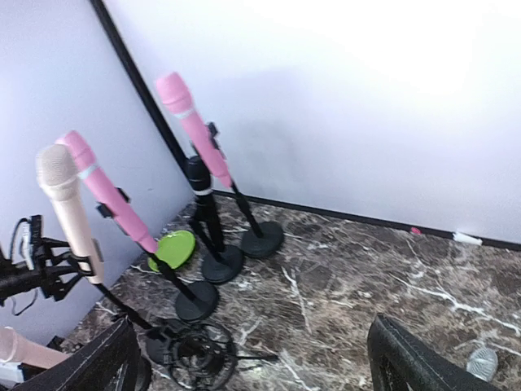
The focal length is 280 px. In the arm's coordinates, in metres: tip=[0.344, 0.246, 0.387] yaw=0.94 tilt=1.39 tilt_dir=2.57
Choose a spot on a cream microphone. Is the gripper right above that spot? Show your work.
Cream microphone: pixel (57, 170)
Where the gripper would land: below the image
Offset right in the image ≈ -0.200 m
Offset up in the image ≈ 0.166 m
Image right, in the arm's axes = (cos(yaw), sin(yaw)) = (cos(0.94), sin(0.94)) = (0.590, 0.808)
Image up, in the arm's axes = (-sin(yaw), cos(yaw)) = (-0.808, 0.590)
Move = offset right · image right + offset up · image up = -0.200 · (0.590, 0.808) + 0.166 · (-0.808, 0.590) = (-0.252, -0.064) m
Target = tip + move = (0.344, 0.246) + (-0.252, -0.064) = (0.092, 0.182) m
Distance to move = √((-0.252)² + (-0.064)²) = 0.260 m
Lined up (within 0.02 m)? 0.260 ≥ 0.02, so no
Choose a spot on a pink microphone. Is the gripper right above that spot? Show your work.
Pink microphone: pixel (93, 175)
Where the gripper would land: below the image
Offset right in the image ≈ -0.250 m
Offset up in the image ≈ 0.264 m
Image right, in the arm's axes = (cos(yaw), sin(yaw)) = (cos(0.94), sin(0.94)) = (0.590, 0.808)
Image up, in the arm's axes = (-sin(yaw), cos(yaw)) = (-0.808, 0.590)
Move = offset right · image right + offset up · image up = -0.250 · (0.590, 0.808) + 0.264 · (-0.808, 0.590) = (-0.361, -0.046) m
Target = tip + move = (0.344, 0.246) + (-0.361, -0.046) = (-0.017, 0.200) m
Distance to move = √((-0.361)² + (-0.046)²) = 0.364 m
Lined up (within 0.02 m)? 0.364 ≥ 0.02, so no
